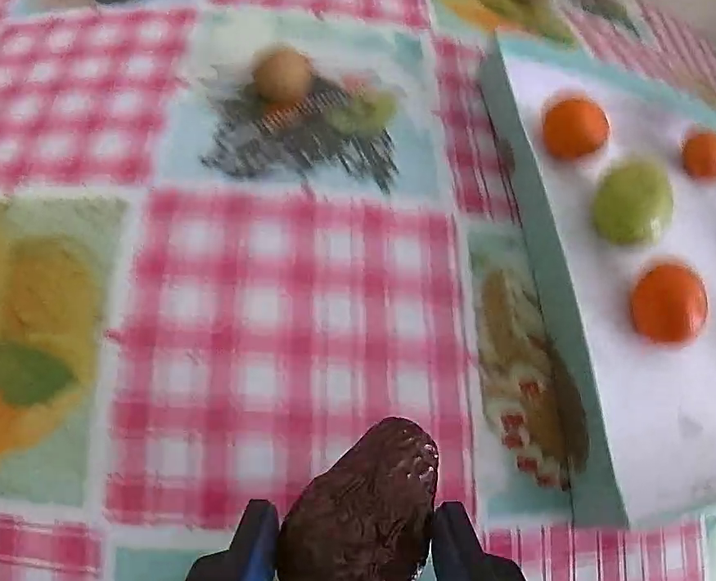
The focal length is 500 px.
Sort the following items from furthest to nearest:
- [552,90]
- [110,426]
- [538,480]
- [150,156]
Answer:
1. [552,90]
2. [150,156]
3. [538,480]
4. [110,426]

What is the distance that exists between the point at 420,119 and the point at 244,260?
0.366ft

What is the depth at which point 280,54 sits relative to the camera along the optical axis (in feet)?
0.65

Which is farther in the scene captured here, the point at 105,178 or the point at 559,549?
the point at 105,178

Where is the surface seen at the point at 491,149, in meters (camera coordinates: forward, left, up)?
(0.231, -0.063, 0.070)

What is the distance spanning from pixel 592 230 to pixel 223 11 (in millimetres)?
215

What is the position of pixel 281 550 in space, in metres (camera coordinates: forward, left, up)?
(0.100, 0.017, -0.058)

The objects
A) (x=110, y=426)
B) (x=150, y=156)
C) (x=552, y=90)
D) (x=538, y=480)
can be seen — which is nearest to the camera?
(x=110, y=426)

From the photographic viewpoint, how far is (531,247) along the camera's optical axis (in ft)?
0.65

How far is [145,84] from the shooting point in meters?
0.20

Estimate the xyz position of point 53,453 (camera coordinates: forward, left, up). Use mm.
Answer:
(131, 96, -48)

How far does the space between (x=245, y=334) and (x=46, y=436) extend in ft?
0.25

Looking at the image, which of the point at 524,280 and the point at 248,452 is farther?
the point at 524,280

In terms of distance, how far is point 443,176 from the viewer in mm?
214

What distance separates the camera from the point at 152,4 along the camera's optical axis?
0.23 meters

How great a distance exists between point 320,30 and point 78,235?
159mm

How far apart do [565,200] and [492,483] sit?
134 mm

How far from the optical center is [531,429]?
173 mm

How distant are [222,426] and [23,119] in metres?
0.17

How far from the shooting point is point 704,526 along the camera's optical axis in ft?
0.57

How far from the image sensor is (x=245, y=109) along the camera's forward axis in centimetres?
20.7

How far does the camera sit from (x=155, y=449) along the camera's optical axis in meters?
0.14

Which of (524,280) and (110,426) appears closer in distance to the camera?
(110,426)
